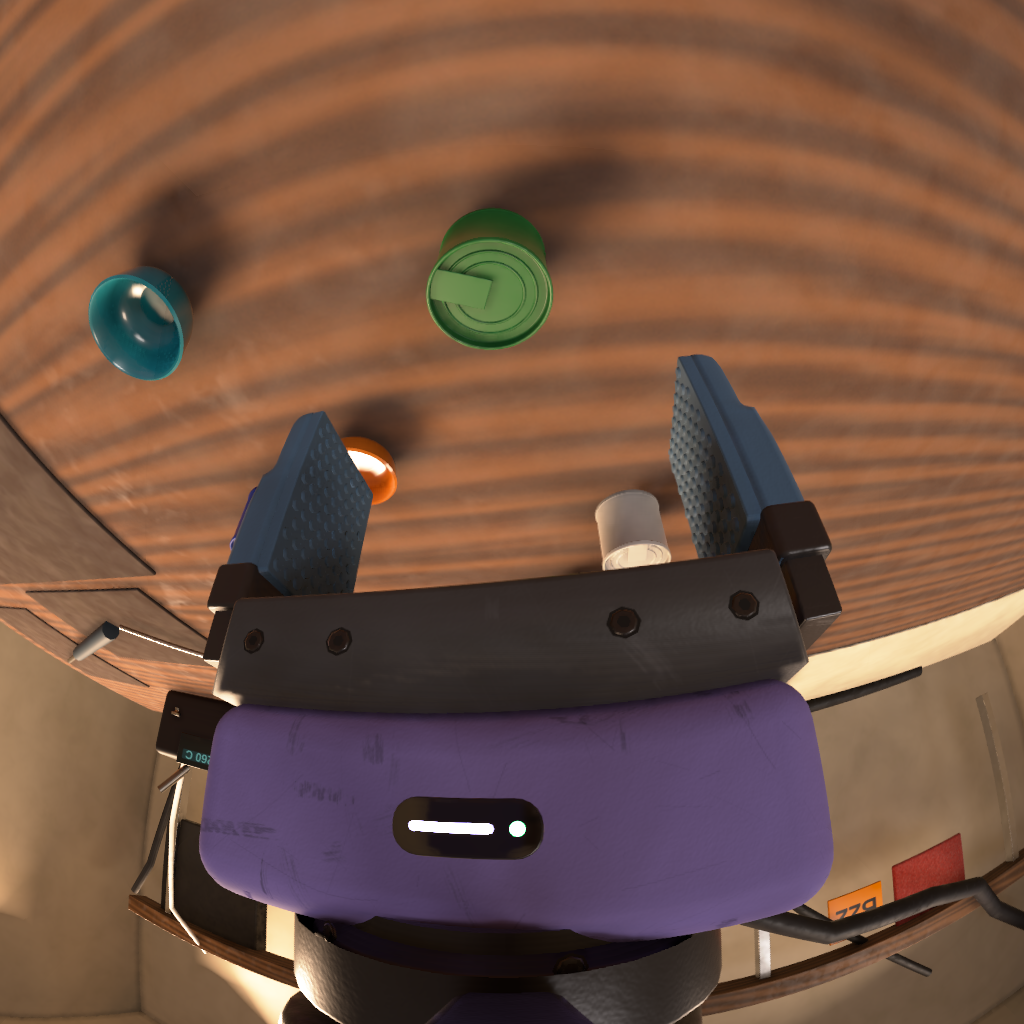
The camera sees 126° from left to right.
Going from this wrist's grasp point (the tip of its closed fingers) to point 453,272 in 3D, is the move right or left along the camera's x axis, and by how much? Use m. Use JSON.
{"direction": "left", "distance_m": 0.021}

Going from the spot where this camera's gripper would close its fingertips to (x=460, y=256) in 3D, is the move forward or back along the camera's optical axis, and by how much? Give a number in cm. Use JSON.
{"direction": "forward", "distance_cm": 3.4}

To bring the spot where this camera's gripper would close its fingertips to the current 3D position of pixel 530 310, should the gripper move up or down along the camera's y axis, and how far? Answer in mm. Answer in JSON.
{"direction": "up", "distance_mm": 62}

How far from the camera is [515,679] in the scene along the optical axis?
6.0 cm

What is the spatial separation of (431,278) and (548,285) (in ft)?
0.15

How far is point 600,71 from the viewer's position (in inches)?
5.16

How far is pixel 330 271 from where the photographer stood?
206 mm

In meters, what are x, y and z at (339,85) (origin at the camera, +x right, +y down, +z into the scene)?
(-0.074, -0.183, 0.131)

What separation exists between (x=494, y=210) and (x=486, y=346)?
0.07m

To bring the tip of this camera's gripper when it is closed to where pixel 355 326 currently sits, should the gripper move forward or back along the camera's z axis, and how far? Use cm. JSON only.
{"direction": "forward", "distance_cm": 10.4}

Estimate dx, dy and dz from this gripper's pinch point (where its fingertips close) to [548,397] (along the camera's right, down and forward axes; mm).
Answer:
(24, -47, 147)

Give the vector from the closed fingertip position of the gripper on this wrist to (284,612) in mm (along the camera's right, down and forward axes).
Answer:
(-37, 40, -57)

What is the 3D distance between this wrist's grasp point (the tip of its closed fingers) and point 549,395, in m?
0.16

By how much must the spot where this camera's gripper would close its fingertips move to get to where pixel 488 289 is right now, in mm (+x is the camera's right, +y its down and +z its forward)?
(-7, -67, 44)

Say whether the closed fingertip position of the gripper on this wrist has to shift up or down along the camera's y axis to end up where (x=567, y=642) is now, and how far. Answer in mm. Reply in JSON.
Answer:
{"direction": "down", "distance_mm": 41}

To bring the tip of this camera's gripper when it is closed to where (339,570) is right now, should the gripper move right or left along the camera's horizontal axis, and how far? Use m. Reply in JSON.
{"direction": "left", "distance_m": 0.045}

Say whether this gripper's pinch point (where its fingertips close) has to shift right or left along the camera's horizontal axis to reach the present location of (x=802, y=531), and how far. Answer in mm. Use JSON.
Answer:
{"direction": "right", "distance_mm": 52}

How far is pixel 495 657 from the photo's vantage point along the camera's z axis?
0.205 ft

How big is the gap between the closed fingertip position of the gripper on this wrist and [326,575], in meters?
0.06

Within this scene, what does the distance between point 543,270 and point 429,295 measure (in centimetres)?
4.7
